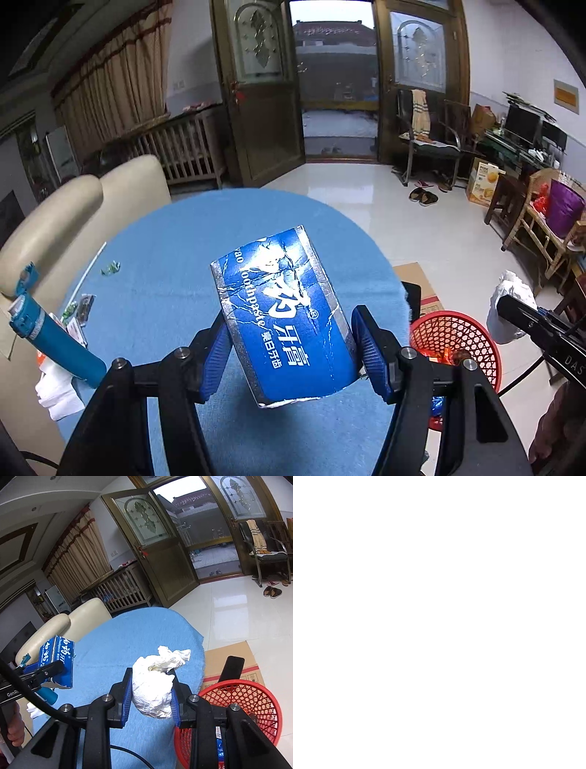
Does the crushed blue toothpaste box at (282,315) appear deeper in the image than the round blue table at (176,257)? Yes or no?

No

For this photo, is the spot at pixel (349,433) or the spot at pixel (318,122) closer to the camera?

The spot at pixel (349,433)

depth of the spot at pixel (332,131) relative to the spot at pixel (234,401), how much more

2.362 metres

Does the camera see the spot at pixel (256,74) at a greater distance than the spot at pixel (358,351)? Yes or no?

Yes

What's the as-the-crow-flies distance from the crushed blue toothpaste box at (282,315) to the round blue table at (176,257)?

0.498 metres

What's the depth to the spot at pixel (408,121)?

1.940 metres

